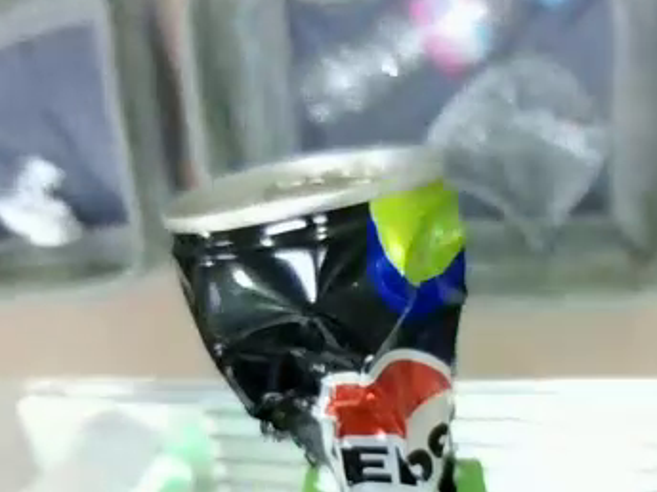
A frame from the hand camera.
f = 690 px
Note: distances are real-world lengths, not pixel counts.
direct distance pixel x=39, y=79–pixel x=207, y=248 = 18.9 inches
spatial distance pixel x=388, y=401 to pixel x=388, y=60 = 12.6 inches
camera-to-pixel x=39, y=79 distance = 20.2 inches
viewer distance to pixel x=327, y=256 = 3.9 inches
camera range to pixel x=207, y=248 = 4.0 inches
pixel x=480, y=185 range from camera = 16.5 inches
